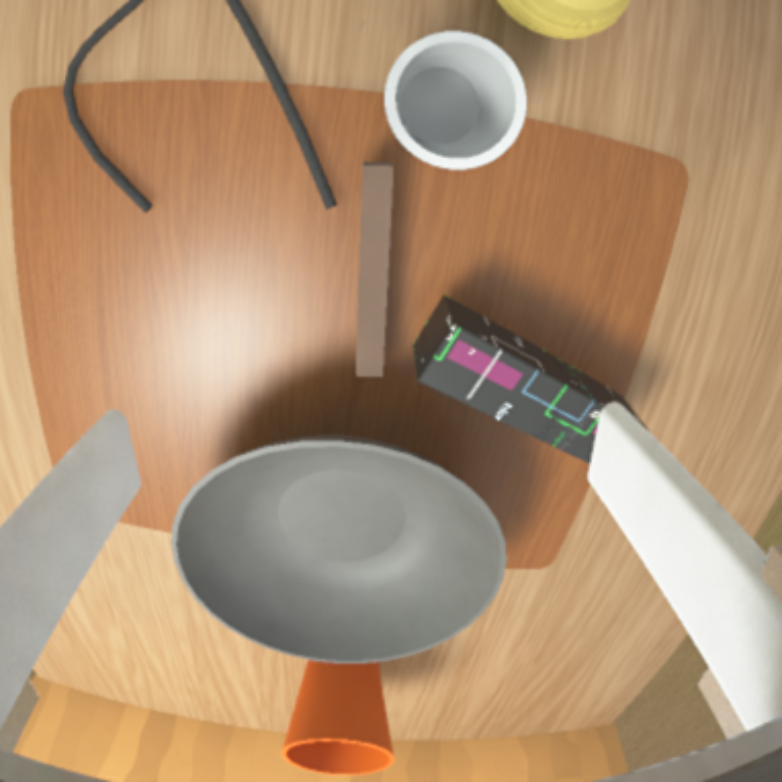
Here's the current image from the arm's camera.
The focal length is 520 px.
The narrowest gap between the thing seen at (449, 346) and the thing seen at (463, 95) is 6.3 centimeters.
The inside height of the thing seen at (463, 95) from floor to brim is 4.9 centimeters.
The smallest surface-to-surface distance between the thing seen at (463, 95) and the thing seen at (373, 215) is 1.0 centimeters.
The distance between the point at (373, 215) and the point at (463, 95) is 6.6 centimeters.
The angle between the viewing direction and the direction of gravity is 29°.
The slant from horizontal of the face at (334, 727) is 83°.
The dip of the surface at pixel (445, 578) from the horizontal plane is 49°.
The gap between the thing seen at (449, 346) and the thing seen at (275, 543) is 3.0 centimeters.
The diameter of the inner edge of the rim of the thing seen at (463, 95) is 4.1 centimeters.
